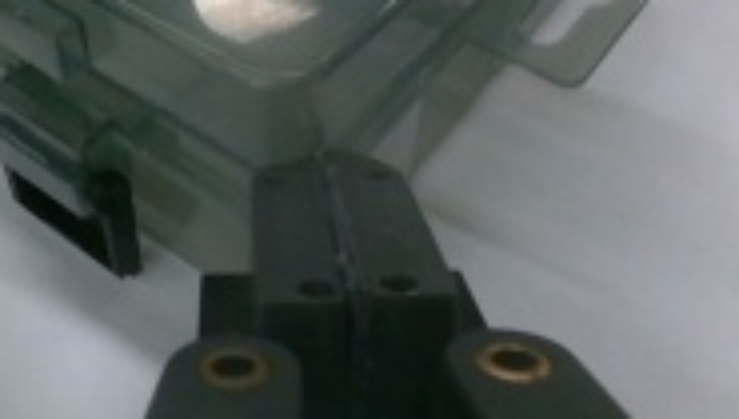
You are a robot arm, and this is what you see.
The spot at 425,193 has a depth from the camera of 15.8 centimetres.
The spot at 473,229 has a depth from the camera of 15.4 centimetres.
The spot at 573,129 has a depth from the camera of 16.9 centimetres.
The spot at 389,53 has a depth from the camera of 10.3 centimetres.
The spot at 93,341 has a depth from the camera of 13.7 centimetres.
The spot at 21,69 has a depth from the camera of 12.1 centimetres.
